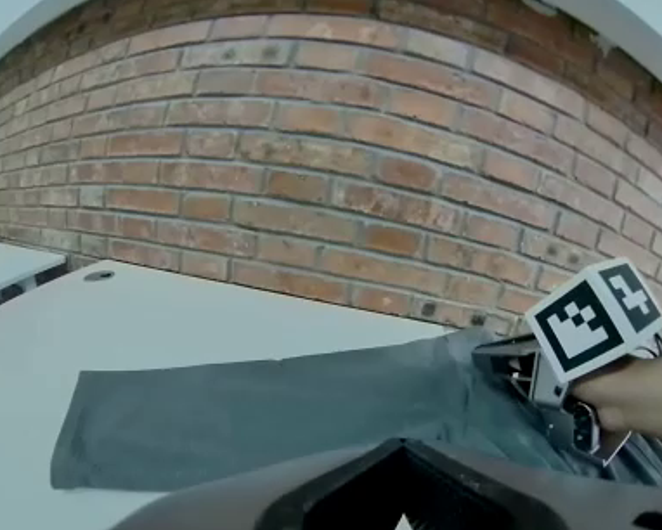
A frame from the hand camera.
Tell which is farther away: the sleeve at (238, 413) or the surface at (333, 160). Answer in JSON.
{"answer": "surface at (333, 160)"}
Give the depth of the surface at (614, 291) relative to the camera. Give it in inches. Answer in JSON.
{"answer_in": 4.3}
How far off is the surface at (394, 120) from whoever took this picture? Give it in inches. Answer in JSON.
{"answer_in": 16.6}
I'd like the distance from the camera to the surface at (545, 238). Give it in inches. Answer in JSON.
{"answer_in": 15.7}
